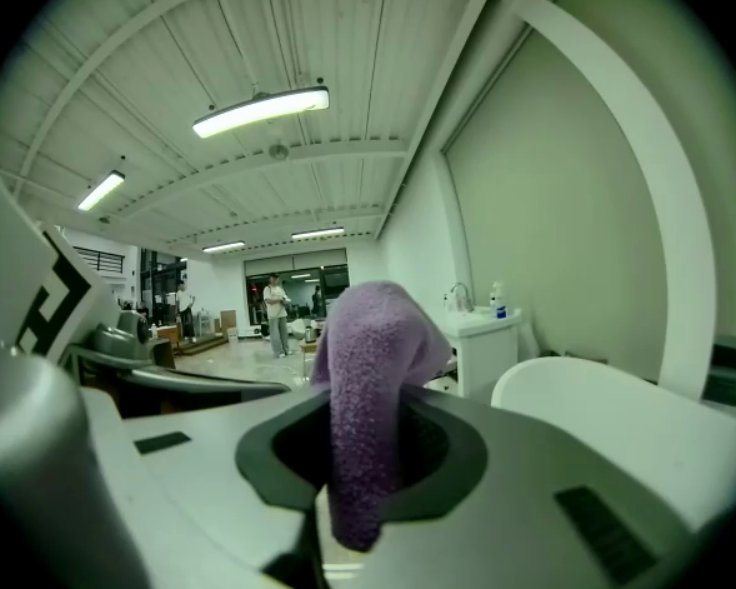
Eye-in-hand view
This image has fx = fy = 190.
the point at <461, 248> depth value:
1.75 m.
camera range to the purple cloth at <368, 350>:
0.08 m.
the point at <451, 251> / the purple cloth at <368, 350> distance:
1.93 m.
